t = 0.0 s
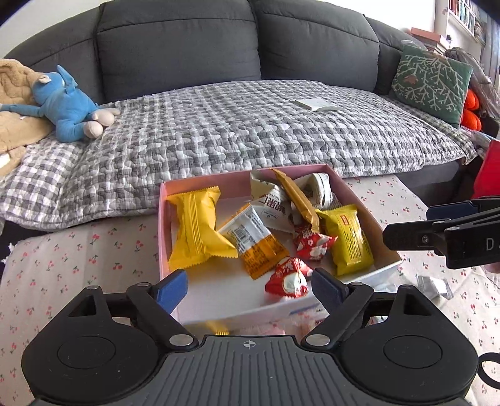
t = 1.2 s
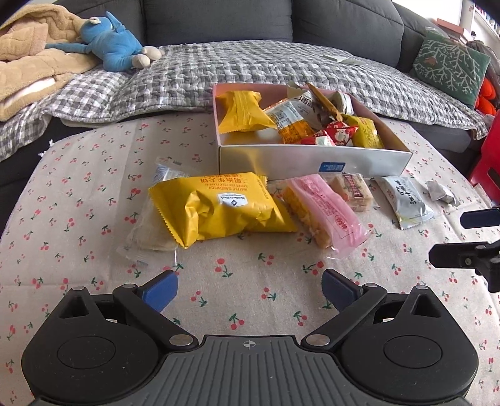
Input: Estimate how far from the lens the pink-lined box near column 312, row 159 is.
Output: 23.4 centimetres.
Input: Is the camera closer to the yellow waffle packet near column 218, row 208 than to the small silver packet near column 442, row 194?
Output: Yes.
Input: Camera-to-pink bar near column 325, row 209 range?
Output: 19.0 centimetres.
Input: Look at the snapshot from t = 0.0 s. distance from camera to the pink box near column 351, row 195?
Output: 30.0 centimetres.
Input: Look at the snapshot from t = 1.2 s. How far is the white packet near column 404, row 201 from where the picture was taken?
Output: 22.4 centimetres.
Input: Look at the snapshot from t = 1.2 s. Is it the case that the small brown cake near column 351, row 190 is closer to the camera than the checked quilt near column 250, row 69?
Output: Yes.
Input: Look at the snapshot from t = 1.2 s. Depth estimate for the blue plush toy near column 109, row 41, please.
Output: 42.7 centimetres.
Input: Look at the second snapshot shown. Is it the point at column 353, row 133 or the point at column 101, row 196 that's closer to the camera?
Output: The point at column 101, row 196.
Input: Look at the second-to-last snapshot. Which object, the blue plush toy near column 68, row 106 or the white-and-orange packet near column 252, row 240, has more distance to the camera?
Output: The blue plush toy.
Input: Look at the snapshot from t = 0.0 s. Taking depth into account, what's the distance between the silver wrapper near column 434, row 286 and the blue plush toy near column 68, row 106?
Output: 80.6 centimetres.
